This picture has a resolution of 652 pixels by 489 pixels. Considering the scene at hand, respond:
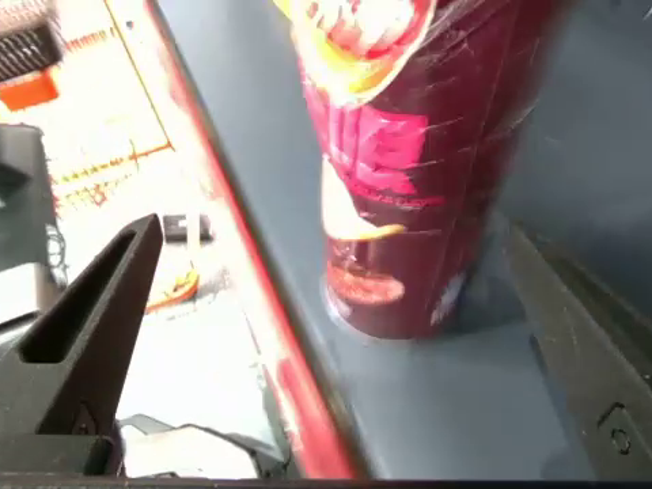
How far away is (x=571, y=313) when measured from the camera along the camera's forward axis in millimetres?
93

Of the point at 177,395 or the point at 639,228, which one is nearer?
the point at 639,228

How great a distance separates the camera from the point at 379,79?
0.375 ft

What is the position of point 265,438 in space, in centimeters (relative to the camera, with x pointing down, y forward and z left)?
(44.8, 102.5, 14.1)

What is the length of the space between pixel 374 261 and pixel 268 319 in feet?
0.287

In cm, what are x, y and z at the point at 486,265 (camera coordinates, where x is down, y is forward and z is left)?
(1.1, 24.3, -8.6)

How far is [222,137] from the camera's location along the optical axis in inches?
12.41

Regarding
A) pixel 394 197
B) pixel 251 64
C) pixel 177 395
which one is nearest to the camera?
pixel 394 197

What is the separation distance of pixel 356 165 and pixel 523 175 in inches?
6.65

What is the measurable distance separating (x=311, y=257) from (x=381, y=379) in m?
0.076

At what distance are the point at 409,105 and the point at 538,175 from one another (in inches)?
7.23

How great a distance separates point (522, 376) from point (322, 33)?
0.176 meters

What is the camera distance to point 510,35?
102 mm

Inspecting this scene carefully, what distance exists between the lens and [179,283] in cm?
119.4

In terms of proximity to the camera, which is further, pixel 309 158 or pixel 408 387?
pixel 309 158

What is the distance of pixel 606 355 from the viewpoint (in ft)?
0.269

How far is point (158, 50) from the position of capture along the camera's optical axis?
384mm

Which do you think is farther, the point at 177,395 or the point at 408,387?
the point at 177,395

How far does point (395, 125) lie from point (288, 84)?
24.2 cm

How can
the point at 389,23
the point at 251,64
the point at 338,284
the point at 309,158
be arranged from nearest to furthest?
the point at 389,23 < the point at 338,284 < the point at 309,158 < the point at 251,64

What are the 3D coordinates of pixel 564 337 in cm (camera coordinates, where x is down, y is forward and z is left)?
(1.9, 9.5, -5.0)

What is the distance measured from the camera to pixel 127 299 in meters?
0.095

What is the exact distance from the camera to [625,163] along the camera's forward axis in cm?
26.7
